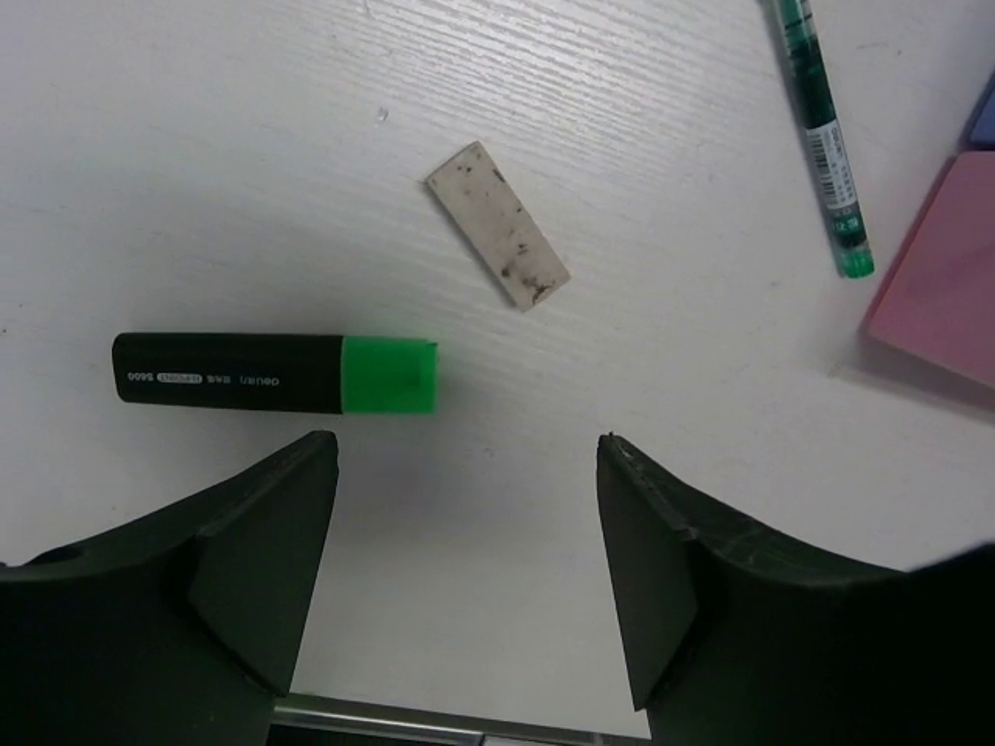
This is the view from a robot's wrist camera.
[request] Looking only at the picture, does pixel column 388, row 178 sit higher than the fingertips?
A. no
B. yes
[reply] B
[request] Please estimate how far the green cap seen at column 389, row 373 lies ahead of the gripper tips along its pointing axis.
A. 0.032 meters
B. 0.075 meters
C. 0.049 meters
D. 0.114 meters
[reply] C
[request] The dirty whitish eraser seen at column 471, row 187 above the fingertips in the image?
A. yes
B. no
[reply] A
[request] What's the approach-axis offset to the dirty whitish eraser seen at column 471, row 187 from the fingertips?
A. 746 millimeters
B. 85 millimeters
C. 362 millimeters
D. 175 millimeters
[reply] B
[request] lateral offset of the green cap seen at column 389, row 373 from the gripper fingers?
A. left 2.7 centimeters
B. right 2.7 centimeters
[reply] A
